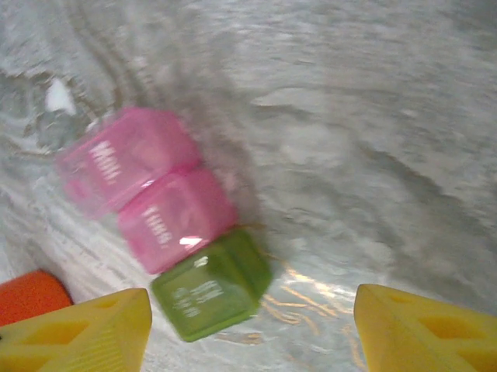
How far must the arm move sideways so the gripper is aligned with the white pill at (58, 94), in metres? -> 0.099 to the left
The orange bottle at (27, 296) — left of the gripper or not? -> Yes
Left or right: where is the containers at (175, 220) relative to the jaws? -> left
Is the gripper going to be short of the white pill at (58, 94) even after moving 0.2 meters in the direction it points? -> No
Teleop question: on the wrist feed, do I drive up or down to aim at the white pill at (58, 94)? -> up
